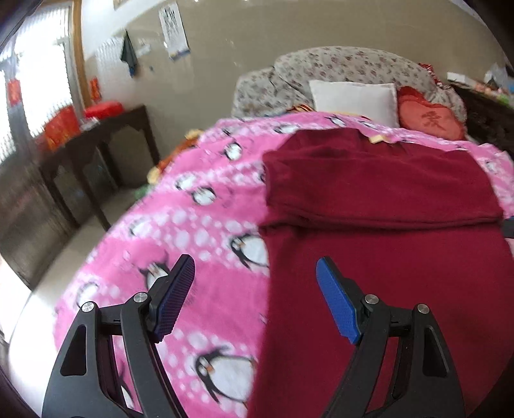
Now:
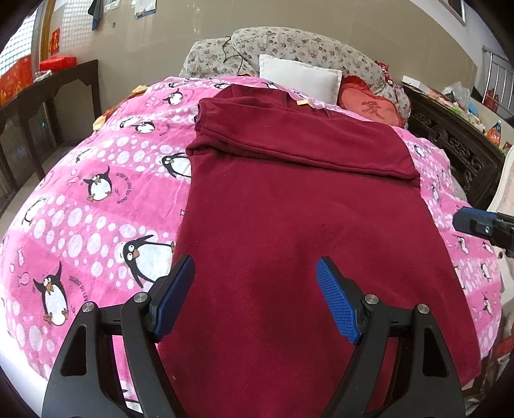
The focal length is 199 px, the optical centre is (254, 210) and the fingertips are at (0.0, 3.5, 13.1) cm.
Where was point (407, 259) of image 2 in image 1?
out of view
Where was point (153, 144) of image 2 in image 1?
[217, 221]
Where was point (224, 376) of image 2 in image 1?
out of view
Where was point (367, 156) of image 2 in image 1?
[456, 201]
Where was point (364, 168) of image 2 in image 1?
[455, 220]
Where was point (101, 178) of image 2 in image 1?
[159, 268]
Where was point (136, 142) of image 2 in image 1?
[195, 218]
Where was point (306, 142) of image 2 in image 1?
[394, 198]
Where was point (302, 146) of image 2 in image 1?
[391, 205]
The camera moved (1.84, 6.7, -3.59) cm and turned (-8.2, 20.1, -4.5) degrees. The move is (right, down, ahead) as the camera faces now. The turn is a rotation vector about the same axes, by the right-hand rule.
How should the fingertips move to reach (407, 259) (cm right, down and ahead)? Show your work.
Same point in image 1: out of view, so can't triangulate
Depth ≈ 16.8 cm
Right of the camera ≈ 17.2 cm
Down from the camera ≈ 5.5 cm
From the fingertips = (right, down, depth) − fingertips = (17.2, 5.5, 16.8) − (0.0, 3.5, 13.1) = (17.2, 2.0, 3.7) cm
Is that point where the fingertips would close? no
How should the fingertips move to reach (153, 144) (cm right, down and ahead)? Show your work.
Same point in image 1: (217, 221)
Lens distortion: too large to triangulate
Depth ≈ 24.7 cm
Right of the camera ≈ -14.4 cm
Down from the camera ≈ -9.4 cm
From the fingertips = (right, down, depth) − fingertips = (-14.4, -9.4, 24.7) − (0.0, 3.5, 13.1) = (-14.4, -12.9, 11.6) cm
Is that point where the fingertips would close? no
